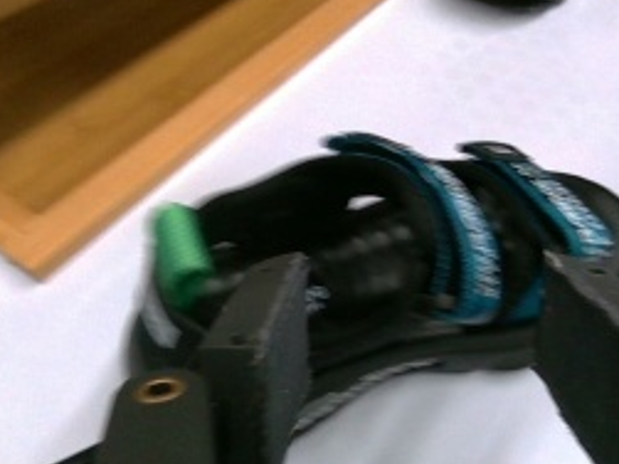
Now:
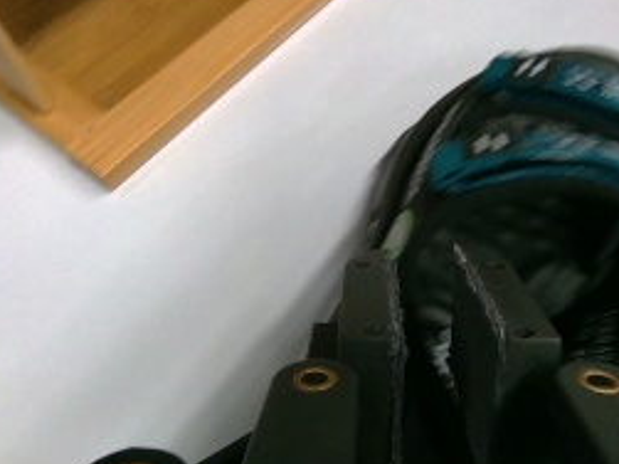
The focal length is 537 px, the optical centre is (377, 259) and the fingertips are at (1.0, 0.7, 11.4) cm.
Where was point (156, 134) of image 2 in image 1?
[82, 231]
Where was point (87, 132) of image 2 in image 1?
[21, 233]
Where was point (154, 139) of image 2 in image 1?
[80, 235]
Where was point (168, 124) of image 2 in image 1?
[94, 222]
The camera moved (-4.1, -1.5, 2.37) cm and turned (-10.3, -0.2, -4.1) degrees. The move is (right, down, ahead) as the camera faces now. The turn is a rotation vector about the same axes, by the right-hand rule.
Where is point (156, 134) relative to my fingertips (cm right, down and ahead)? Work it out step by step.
In image 1: (82, 231)
Lens distortion: small
Without the rotation = (82, 231) rotated by (10.3, 0.2, 4.1) degrees = (82, 111)
Disparity in x = 82 - 156 = -74 px
Pixels from centre = 82 - 377 = -295 px
Depth = (focal length · move right - pixels from centre · move ahead) / disparity = (537 · (-4.1) - (-295) · 2.37) / (-74) = (-2201.7 - (-699.15)) / (-74) = -1502.55 / (-74) = 20.3 cm
Right of the camera = (x - centre x) · depth / focal length = (156 - 377) · 20.3 / 537 = -8.4 cm
Down from the camera = (y - centre y) · depth / focal length = (134 - 259) · 20.3 / 537 = -4.7 cm
From the fingertips = (right, down, depth) - fingertips = (-8.4, -4.7, 20.3) - (1.0, 0.7, 11.4) = (-9.4, -5.4, 8.9) cm
Between the fingers? no
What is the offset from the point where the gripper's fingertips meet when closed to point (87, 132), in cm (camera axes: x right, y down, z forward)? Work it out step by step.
In image 1: (21, 233)
Lens distortion: small
Without the rotation = (21, 233) rotated by (10.3, 0.2, 4.1) degrees = (20, 108)
Disparity in x = 20 - 87 = -67 px
Pixels from centre = 20 - 377 = -357 px
Depth = (focal length · move right - pixels from centre · move ahead) / disparity = (537 · (-4.1) - (-357) · 2.37) / (-67) = (-2201.7 - (-846.09)) / (-67) = -1355.61 / (-67) = 20.2 cm
Right of the camera ≈ -11.1 cm
Down from the camera ≈ -4.8 cm
From the fingertips = (right, down, depth) - fingertips = (-11.1, -4.8, 20.2) - (1.0, 0.7, 11.4) = (-12.1, -5.5, 8.8) cm
Between the fingers? no
